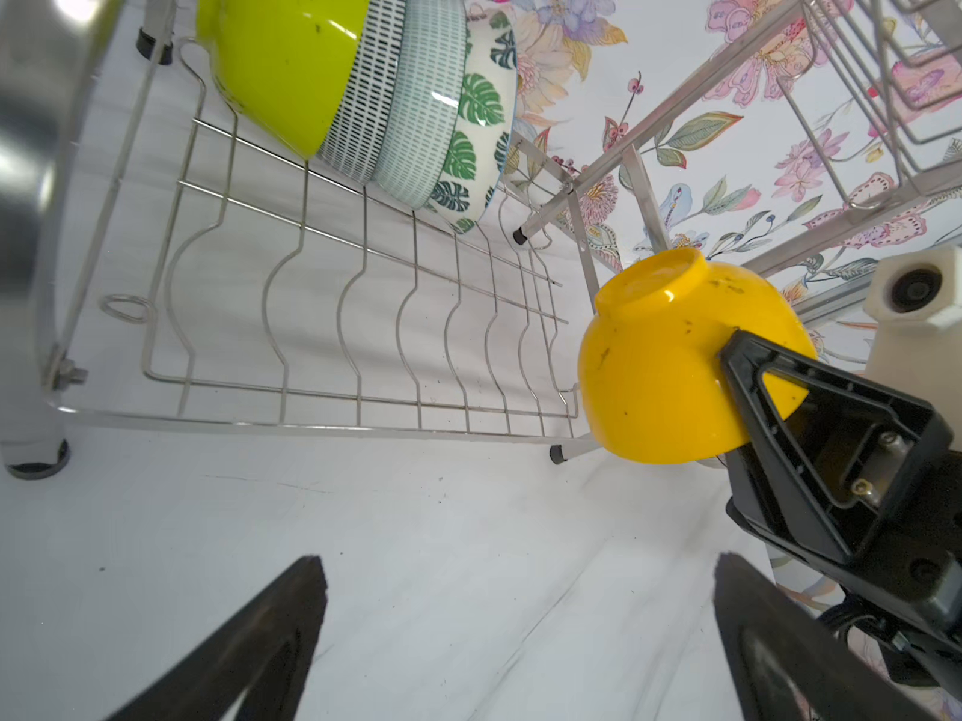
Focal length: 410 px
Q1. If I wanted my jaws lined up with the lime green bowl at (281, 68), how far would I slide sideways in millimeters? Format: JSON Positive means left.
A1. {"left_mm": 98}

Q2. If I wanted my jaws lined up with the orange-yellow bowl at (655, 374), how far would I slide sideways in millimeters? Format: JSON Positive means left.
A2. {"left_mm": -57}

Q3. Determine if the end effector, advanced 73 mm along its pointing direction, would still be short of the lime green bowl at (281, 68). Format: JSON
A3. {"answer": true}

